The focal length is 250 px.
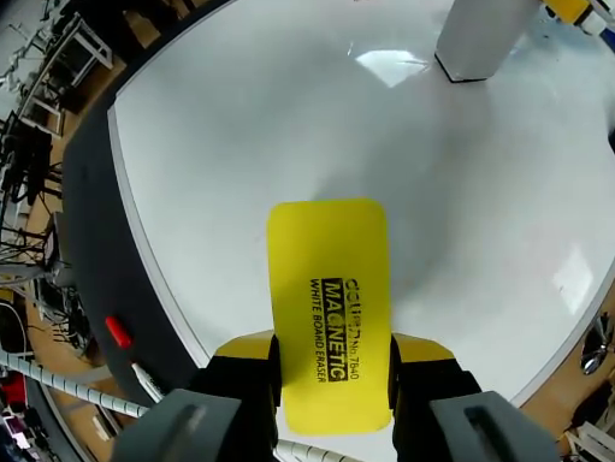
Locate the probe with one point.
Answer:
[496, 4]

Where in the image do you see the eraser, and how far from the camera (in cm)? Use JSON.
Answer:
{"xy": [325, 306], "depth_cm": 9.2}

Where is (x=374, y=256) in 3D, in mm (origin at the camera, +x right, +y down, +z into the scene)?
(25, 10, 91)

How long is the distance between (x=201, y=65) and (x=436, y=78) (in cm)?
25.0

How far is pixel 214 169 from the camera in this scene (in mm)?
200

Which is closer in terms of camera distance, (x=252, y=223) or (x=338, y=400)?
(x=338, y=400)

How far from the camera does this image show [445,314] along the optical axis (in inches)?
5.84

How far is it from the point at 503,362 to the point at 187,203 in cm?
29.0

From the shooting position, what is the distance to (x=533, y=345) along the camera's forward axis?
0.13 meters

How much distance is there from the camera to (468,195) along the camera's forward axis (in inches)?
6.10

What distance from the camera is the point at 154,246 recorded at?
204mm

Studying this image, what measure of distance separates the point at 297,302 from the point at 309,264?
1.5 centimetres

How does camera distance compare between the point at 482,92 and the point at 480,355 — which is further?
the point at 482,92

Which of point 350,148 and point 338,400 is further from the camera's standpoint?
point 350,148

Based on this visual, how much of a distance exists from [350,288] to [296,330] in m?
0.03

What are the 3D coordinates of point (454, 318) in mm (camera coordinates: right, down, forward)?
(100, 61, 147)

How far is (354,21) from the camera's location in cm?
19.8

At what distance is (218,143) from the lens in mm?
203

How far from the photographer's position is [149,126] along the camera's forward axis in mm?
230
